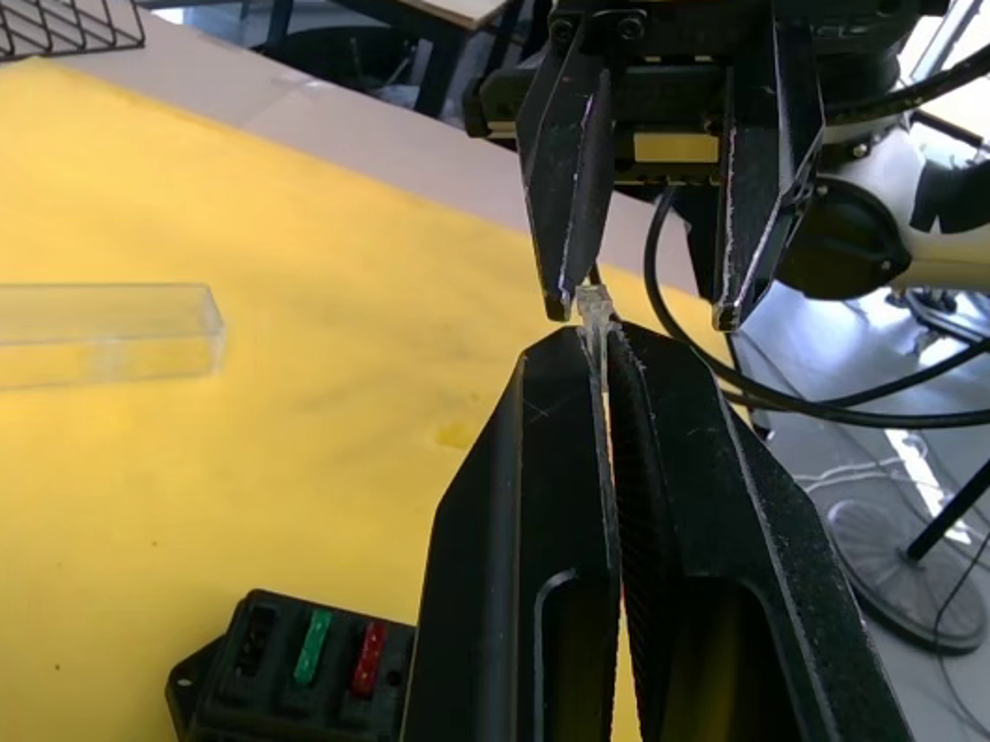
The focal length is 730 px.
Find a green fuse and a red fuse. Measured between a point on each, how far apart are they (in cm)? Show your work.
Green fuse: at (320, 625), depth ~ 20.2 cm
Red fuse: at (365, 677), depth ~ 19.2 cm
Gap in the image plane ~ 1.7 cm
Depth gap = 20.2 - 19.2 = 1.0 cm
Straight-line distance = sqrt(gap in the image plane**2 + depth gap**2) = sqrt(1.7**2 + 1.0**2) = 2.0 cm
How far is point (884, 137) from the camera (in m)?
0.288
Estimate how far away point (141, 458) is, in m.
0.256
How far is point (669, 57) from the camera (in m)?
0.154
